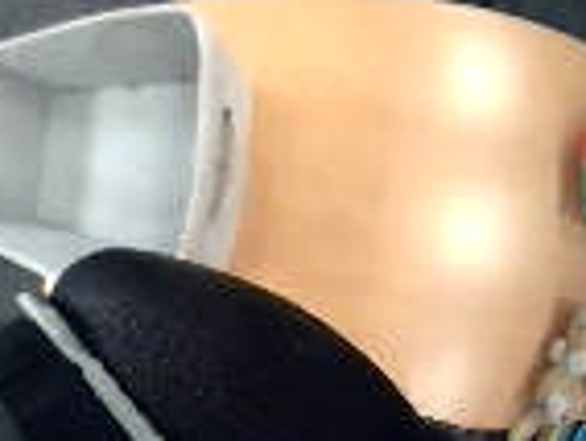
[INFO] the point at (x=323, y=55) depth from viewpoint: 377 millimetres.
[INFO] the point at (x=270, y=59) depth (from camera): 380 millimetres.
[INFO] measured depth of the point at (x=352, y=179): 384 millimetres.
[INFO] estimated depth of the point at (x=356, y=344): 393 millimetres.
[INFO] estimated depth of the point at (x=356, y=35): 373 millimetres.
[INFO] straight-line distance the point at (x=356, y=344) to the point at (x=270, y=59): 343 millimetres.
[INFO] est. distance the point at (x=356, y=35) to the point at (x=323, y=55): 49 millimetres.
